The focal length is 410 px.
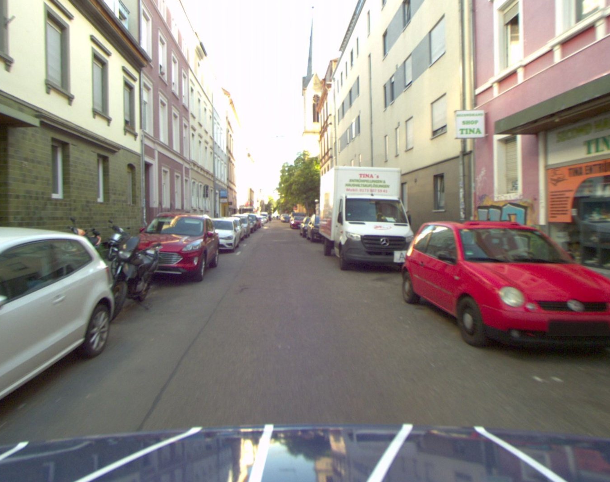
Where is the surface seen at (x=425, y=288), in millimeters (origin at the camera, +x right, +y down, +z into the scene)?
(1756, 683, 6311)

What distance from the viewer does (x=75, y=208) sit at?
11180 mm

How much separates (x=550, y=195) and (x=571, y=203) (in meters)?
0.66

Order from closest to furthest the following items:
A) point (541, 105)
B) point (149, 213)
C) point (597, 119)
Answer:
1. point (597, 119)
2. point (541, 105)
3. point (149, 213)

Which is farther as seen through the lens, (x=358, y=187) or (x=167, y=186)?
(x=167, y=186)

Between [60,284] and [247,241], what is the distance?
2189 cm

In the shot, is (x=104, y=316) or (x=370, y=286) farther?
(x=370, y=286)

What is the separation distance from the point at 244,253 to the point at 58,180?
8.55 metres

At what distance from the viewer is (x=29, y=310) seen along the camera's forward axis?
3336 millimetres

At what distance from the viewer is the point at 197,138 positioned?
96.5 feet

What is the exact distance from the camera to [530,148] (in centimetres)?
1018

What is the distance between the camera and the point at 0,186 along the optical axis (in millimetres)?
8144

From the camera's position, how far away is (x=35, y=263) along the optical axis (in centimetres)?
376

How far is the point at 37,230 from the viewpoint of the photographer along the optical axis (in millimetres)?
9332

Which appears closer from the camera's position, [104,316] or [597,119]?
[104,316]

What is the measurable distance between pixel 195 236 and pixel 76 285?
6.27 m

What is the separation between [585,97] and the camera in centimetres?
704

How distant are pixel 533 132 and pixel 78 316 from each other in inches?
351

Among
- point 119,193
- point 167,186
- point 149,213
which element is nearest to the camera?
point 119,193

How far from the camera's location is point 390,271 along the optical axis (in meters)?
12.8

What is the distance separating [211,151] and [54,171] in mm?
25424

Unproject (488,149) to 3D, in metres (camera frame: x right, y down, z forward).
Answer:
(5.17, -2.65, 12.09)

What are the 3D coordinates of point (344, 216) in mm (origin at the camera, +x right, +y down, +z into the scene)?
(1079, -723, 11970)
